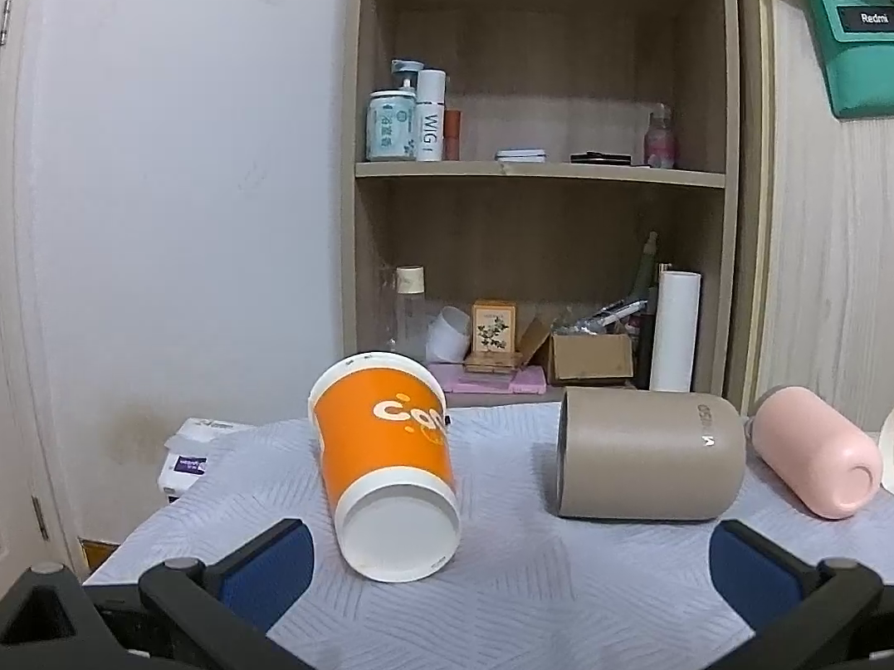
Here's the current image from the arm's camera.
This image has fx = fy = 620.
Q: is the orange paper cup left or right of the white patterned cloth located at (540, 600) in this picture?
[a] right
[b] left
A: [b]
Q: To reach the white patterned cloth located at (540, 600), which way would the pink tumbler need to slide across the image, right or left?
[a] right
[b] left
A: [b]
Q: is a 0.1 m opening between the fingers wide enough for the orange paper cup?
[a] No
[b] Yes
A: [b]
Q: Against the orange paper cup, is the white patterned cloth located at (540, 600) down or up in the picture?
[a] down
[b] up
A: [a]
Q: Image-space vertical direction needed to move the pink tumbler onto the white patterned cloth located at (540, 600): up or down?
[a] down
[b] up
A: [a]
